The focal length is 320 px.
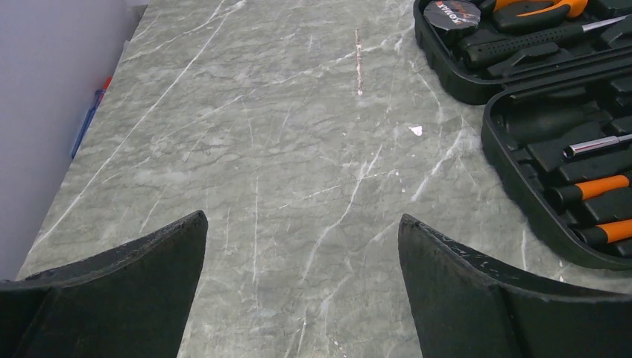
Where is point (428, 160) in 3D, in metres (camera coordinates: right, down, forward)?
(0.093, -0.017, 0.263)

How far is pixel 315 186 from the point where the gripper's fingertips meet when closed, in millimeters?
114

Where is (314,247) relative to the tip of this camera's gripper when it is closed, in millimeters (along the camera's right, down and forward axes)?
(5, 31, 87)

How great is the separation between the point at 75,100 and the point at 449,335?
0.433 metres

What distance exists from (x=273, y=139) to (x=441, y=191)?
5.89 inches

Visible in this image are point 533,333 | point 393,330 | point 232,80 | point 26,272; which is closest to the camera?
point 533,333

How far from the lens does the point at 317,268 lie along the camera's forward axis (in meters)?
0.228

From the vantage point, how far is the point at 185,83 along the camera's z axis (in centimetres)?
34.6

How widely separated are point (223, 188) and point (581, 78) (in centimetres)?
30.3

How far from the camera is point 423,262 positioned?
0.112 m

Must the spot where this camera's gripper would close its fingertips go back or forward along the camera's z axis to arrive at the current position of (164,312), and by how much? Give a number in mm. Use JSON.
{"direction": "back", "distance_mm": 42}

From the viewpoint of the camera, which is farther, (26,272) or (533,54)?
(533,54)

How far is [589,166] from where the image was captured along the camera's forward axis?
8.54 inches

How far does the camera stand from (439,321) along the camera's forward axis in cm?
9.8

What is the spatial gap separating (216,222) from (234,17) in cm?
27.9

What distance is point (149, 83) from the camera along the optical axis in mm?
353

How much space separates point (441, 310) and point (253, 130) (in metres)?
0.242

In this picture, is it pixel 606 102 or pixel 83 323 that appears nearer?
pixel 83 323

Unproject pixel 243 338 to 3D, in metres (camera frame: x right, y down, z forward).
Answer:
(-0.047, 0.103, 0.209)

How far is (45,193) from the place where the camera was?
0.315 m

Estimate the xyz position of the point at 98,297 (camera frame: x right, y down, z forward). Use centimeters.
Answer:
(-5.0, 2.7, 7.4)

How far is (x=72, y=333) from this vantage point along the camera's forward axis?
6.7 cm

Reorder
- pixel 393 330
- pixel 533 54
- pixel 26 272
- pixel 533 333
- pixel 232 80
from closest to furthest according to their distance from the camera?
pixel 533 333
pixel 393 330
pixel 26 272
pixel 533 54
pixel 232 80

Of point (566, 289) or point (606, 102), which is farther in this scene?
point (606, 102)

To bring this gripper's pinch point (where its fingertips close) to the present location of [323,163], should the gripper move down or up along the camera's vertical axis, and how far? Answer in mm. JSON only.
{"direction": "up", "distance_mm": 32}

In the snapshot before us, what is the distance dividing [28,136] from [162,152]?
133 mm

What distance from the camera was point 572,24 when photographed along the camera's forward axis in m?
0.292
